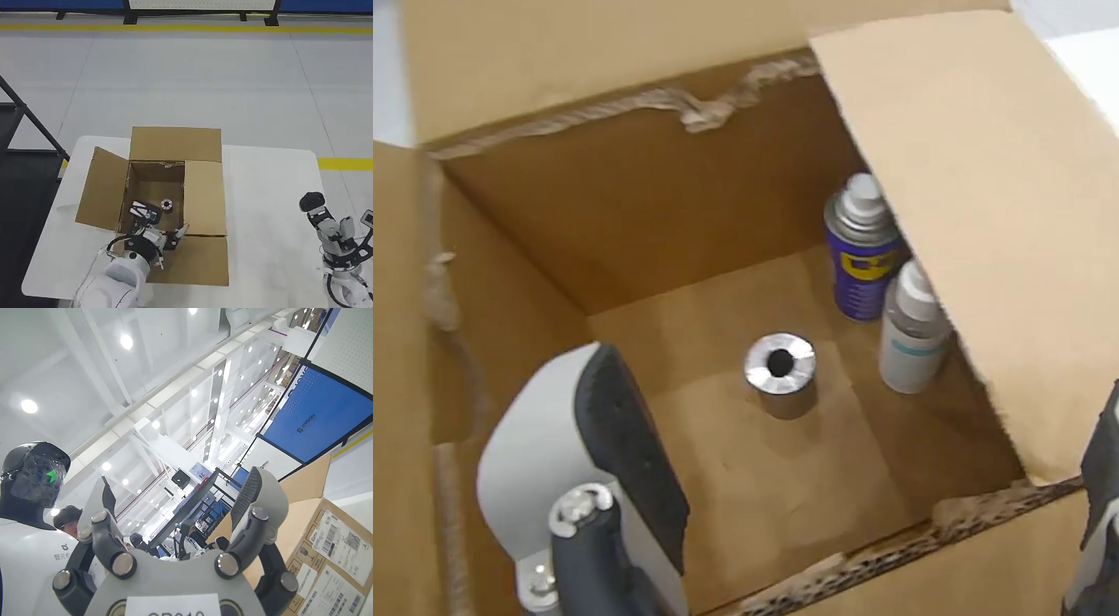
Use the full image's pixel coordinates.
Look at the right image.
Which one is closer to the lens, the short metal cylinder at (779,369) or the spot at (1028,555), in this image?
the spot at (1028,555)
Which one is more in the foreground, the spot at (573,74) or the spot at (743,467)?
the spot at (573,74)
The short metal cylinder at (779,369) from the spot at (576,519), distance?
22.6 cm
How far is the blue spray can at (861,253) to the small pale bottle at (913,331)?
5.8 cm
Give me the depth of the blue spray can at (861,253).
27.9 cm
camera to the small pale bottle at (913,331) distance pls
24.5 cm
Find the distance between the spot at (469,104) and the camera.
27.0 cm
